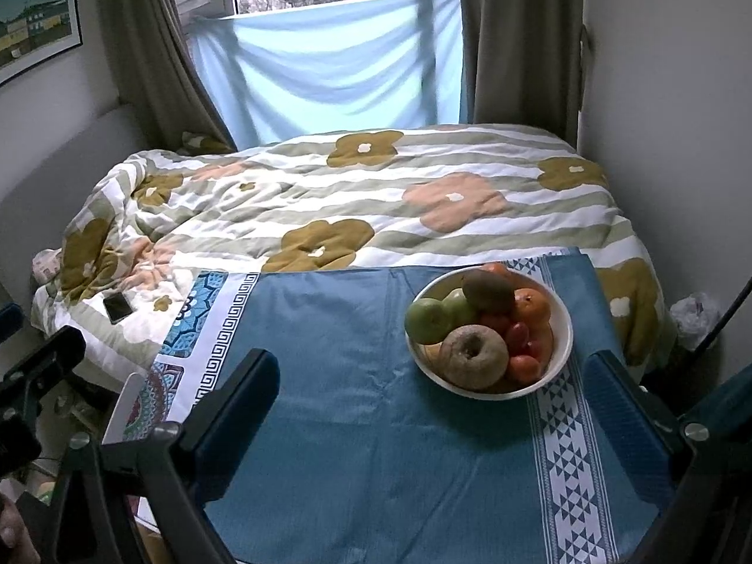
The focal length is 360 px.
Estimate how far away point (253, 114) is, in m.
1.560
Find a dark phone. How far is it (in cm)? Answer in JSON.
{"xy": [124, 309], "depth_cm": 73.3}
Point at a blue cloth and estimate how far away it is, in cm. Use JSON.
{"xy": [373, 62], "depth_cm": 147.1}
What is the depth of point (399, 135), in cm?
131.1
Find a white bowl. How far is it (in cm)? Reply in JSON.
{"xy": [560, 322], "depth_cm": 41.9}
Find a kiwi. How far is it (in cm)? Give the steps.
Location: (487, 290)
Edges: (462, 288), (513, 295)
Apparent size = √((513 − 462)² + (295 − 288)²) = 51 px
Real size ≈ 5.8 cm
Distance from the camera = focal length × real size / apparent size = 360 × 5.8 / 51 = 40.9 cm
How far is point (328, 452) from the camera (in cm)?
33.0
